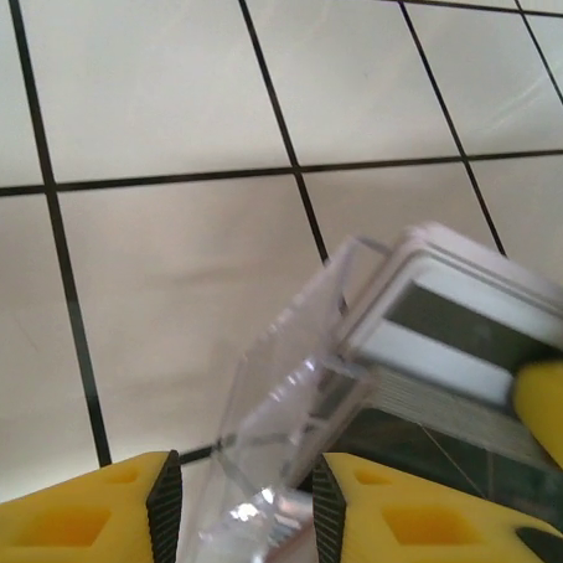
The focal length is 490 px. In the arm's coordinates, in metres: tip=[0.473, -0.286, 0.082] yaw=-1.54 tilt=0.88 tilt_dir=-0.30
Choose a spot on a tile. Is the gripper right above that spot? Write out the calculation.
Tile: at (161, 94)
Going straight down, the gripper lands at: (166, 476)
Gap right in the picture: about -0.011 m
Gap up in the picture: about 0.144 m
Picture right, in the arm's axes = (cos(yaw), sin(yaw)) = (cos(-1.54), sin(-1.54)) = (0.031, -1.000)
Picture up, in the arm's axes = (-sin(yaw), cos(yaw)) = (1.000, 0.031)
Move = gap right * picture right + gap up * picture up = -0.011 * (0.031, -1.000) + 0.144 * (1.000, 0.031) = (0.144, 0.015) m
Goal = tip + move = (0.473, -0.286) + (0.144, 0.015) = (0.617, -0.271) m
Distance to move = sqrt(0.144^2 + 0.015^2) = 0.145 m
Lined up (within 0.02 m)? 0.145 >= 0.02, so no
